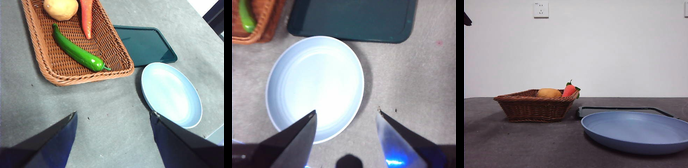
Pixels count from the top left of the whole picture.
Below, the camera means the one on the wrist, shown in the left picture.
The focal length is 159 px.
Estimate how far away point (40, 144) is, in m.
0.080
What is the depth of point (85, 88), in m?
0.345
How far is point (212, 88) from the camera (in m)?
0.576
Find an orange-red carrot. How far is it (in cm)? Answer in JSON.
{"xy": [86, 18], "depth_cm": 40.2}
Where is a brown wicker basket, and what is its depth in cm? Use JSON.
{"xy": [115, 52], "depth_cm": 38.2}
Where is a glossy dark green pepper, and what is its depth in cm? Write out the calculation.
Location: (77, 53)
Opposite edges: (53, 32), (102, 70)
Span in pixels = √((102 - 53)² + (70 - 32)²) = 62 px
Actual span ≈ 14.0 cm
Depth = focal length · actual span / span in pixels = 159 · 14.0 / 62 = 35.9 cm
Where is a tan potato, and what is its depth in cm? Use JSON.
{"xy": [61, 7], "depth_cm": 36.0}
